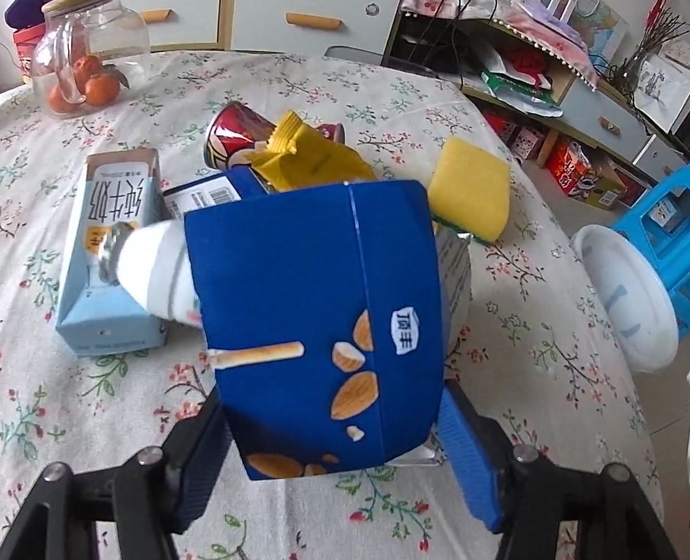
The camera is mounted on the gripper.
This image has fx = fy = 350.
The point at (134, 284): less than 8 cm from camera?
nope
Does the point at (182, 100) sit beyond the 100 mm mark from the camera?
yep
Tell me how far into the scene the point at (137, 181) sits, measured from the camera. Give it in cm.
The depth of the point at (137, 181) is 16.3 cm.
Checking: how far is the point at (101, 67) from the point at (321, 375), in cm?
The estimated distance from the point at (321, 375) to the point at (101, 67) is 34.2 cm.
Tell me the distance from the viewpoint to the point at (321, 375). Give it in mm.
From the lens, the point at (321, 375) is about 96 mm away.
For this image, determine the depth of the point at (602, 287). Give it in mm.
The point at (602, 287) lies at roughly 388 mm from the camera.
